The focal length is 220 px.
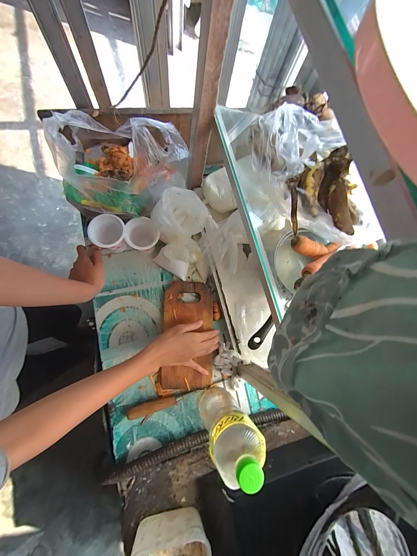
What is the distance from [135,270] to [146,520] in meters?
0.48

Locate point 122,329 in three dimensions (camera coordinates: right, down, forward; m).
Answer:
(-0.193, 0.114, 0.494)

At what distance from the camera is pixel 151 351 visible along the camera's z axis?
1.304ft

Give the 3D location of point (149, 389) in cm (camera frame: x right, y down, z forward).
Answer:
(-12.7, 23.9, 47.6)

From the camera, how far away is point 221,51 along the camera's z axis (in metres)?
0.27

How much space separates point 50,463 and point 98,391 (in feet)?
3.76

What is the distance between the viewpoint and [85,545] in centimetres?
100.3

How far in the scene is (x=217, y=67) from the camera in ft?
0.95

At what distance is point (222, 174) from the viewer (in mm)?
500

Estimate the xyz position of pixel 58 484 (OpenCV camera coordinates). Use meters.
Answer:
(-0.687, 0.947, 1.015)

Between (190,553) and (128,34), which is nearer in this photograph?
(190,553)

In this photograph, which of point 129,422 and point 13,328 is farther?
point 13,328

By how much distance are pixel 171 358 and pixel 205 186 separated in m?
0.38

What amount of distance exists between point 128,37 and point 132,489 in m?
2.44

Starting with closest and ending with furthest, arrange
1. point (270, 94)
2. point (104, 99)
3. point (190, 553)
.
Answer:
point (190, 553)
point (104, 99)
point (270, 94)

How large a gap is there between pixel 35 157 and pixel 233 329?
5.330 feet

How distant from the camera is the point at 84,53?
15.66 inches

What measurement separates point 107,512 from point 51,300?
127.1 centimetres

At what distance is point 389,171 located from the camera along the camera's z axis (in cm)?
13.0

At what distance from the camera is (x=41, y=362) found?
921 mm

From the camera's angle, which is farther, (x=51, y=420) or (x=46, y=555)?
(x=46, y=555)

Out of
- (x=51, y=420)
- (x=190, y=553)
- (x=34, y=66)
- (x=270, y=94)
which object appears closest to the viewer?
(x=51, y=420)

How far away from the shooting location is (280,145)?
0.31 m
